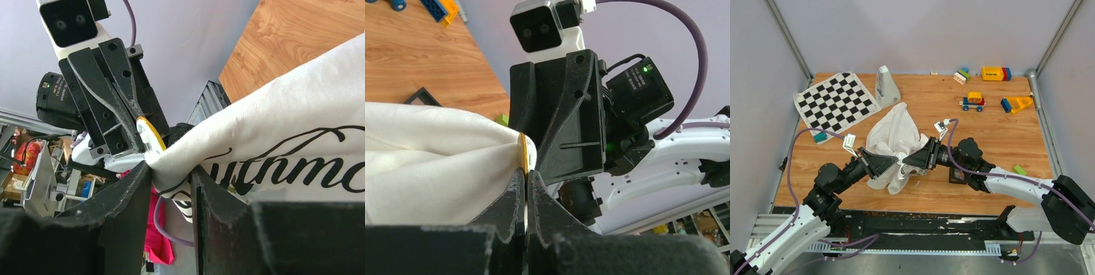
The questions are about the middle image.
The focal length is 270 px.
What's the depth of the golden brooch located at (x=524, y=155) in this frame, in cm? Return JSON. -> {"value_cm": 14.6}
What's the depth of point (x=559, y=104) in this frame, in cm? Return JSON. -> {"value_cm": 20.7}
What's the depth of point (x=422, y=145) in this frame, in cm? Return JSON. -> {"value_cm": 18.2}
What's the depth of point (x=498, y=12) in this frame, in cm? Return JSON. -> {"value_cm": 80.4}
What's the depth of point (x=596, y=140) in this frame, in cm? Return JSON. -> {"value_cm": 22.3}
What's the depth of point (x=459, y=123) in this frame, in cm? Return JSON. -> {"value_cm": 17.8}
